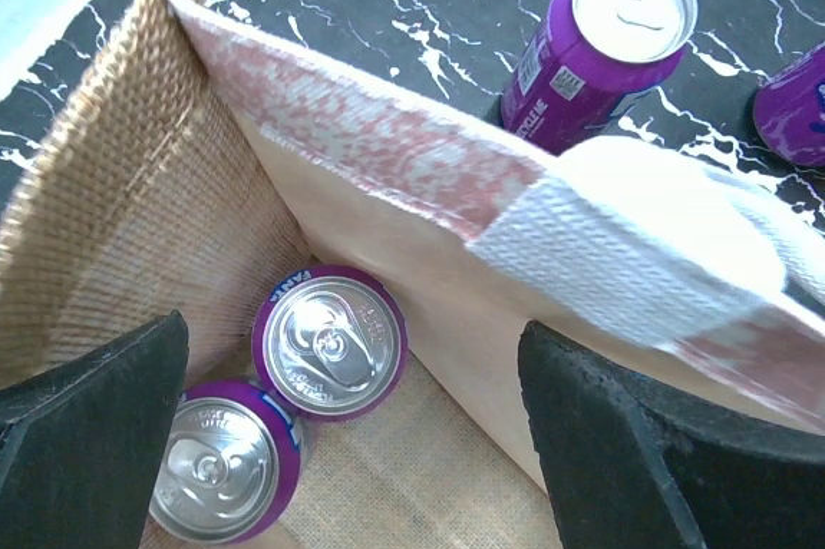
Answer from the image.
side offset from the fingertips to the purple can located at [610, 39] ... Right 112 millimeters.
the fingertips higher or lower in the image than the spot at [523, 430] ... Higher.
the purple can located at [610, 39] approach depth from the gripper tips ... 150 millimeters.
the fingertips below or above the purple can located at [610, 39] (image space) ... Below.
